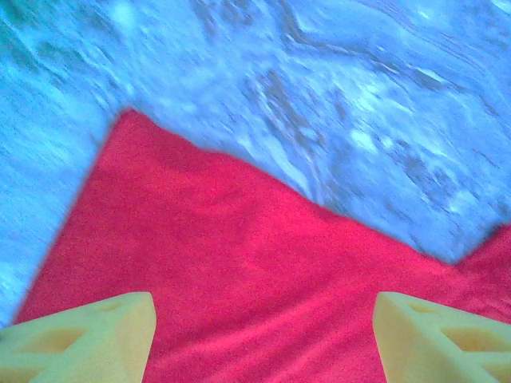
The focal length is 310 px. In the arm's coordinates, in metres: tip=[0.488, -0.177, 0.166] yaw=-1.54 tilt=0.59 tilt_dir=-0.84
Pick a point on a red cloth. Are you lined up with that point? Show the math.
Red cloth: pixel (265, 281)
Spot straight below the gripper: (170, 228)
Offset right in the picture ~ 0.075 m
Offset up in the picture ~ -0.052 m
Picture right, in the arm's axes = (cos(yaw), sin(yaw)) = (cos(-1.54), sin(-1.54)) = (0.031, -1.000)
Picture up, in the arm's axes = (-sin(yaw), cos(yaw)) = (1.000, 0.031)
Move = offset right * picture right + offset up * picture up = 0.075 * (0.031, -1.000) + (-0.052) * (1.000, 0.031) = (-0.050, -0.077) m
New position = tip + move = (0.488, -0.177) + (-0.050, -0.077) = (0.438, -0.254) m
Length of the move = sqrt((-0.050)**2 + (-0.077)**2) = 0.092 m
Lined up (within 0.02 m)? 0.092 >= 0.02, so no
